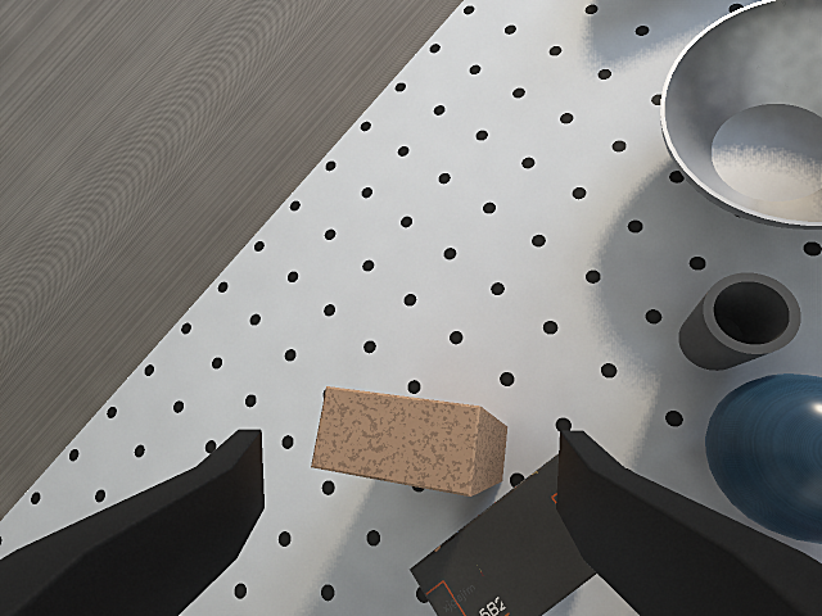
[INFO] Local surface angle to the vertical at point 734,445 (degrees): 29
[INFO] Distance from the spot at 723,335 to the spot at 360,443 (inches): 6.2
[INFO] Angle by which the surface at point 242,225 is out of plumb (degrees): 0
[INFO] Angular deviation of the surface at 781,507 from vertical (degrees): 39
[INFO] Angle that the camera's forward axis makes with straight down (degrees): 23
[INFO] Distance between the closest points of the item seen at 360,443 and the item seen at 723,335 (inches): 3.8
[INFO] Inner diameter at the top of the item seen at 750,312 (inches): 1.1
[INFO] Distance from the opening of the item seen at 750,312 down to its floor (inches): 1.9
